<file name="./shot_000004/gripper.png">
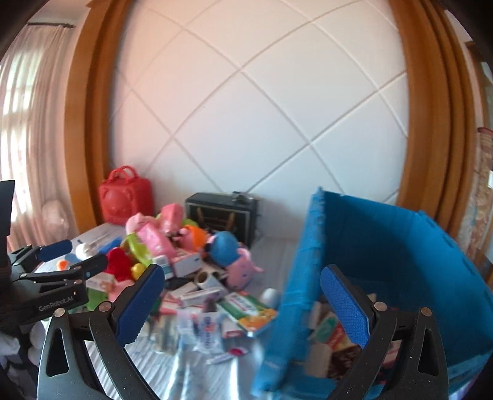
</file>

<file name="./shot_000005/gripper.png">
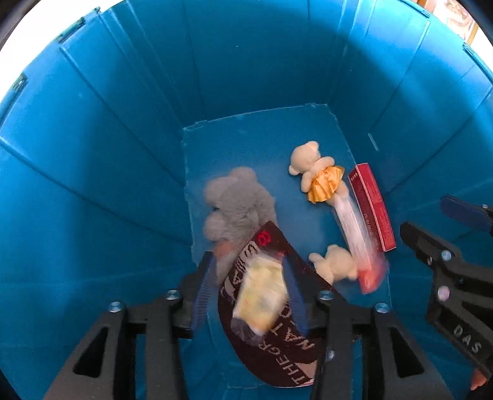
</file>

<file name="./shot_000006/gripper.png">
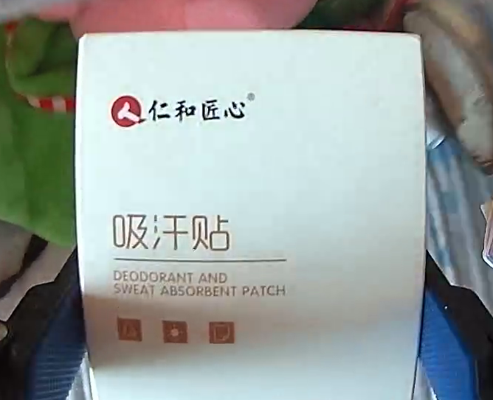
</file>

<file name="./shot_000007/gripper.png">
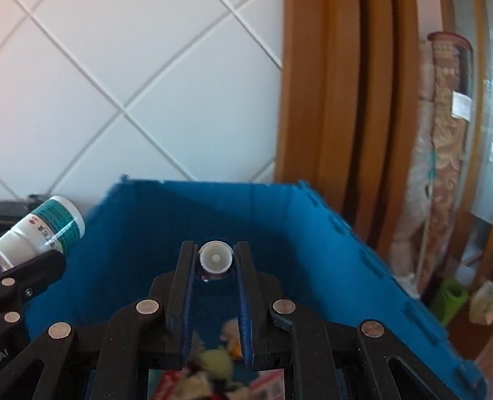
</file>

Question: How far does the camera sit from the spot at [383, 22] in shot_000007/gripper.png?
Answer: 0.681 m

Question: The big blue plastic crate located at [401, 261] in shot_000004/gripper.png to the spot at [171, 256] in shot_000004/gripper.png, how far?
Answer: 0.738 m

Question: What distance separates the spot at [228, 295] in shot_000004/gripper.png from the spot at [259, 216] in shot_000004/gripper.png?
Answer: 0.439 m

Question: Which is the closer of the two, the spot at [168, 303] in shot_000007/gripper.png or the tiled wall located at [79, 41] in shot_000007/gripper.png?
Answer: the spot at [168, 303] in shot_000007/gripper.png

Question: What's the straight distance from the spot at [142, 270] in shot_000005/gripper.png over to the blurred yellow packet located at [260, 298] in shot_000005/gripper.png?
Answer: 0.127 m

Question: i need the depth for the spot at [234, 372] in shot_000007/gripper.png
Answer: 0.475 m

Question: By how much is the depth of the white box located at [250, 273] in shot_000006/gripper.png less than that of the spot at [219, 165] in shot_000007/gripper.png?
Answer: 0.749 m

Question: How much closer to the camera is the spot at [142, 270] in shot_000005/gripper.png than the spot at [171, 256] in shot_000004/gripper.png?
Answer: 0.317 m

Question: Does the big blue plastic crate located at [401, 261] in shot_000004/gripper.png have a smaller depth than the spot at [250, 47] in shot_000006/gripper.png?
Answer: no

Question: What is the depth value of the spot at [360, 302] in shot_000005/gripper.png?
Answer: 0.247 m

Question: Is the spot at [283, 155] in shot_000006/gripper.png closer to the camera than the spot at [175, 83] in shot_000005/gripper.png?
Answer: yes

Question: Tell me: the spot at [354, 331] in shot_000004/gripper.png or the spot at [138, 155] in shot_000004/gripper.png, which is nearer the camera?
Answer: the spot at [354, 331] in shot_000004/gripper.png

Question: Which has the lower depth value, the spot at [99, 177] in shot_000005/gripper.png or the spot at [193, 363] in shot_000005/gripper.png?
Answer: the spot at [99, 177] in shot_000005/gripper.png

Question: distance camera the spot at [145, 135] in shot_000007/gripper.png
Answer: 0.741 m

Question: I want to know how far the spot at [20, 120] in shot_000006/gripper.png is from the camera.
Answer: 0.174 m

